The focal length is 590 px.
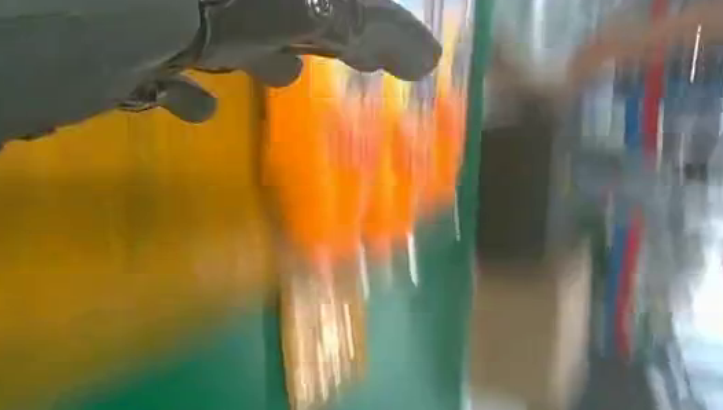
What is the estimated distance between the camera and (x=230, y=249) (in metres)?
0.36

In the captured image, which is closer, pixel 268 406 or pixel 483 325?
pixel 268 406

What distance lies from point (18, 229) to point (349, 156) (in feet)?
0.72

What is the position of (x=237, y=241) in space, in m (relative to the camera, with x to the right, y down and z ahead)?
(-0.079, 0.023, 0.367)

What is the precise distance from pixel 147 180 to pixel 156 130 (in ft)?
0.09

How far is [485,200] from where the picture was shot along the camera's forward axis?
2.745ft

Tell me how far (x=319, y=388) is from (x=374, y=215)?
153mm

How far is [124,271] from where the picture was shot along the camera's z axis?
288 mm

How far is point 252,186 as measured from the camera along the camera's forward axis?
378 millimetres

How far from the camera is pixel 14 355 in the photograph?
0.24 meters

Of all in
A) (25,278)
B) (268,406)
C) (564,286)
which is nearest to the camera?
(25,278)

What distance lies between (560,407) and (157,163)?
714 millimetres

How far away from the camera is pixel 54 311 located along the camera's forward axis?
0.837ft

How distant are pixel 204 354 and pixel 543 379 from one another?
0.61 metres

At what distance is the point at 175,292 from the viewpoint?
322 millimetres

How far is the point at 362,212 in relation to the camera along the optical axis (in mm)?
428

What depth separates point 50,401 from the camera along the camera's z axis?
259mm

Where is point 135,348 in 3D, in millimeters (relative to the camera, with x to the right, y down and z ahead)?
(-121, 77, 302)

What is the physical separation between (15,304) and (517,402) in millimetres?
753

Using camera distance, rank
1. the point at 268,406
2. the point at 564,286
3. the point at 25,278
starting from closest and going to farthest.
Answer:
the point at 25,278 → the point at 268,406 → the point at 564,286

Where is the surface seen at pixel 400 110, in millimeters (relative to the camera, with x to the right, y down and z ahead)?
(27, -67, 431)

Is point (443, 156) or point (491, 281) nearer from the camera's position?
point (443, 156)

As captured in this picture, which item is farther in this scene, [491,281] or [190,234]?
[491,281]
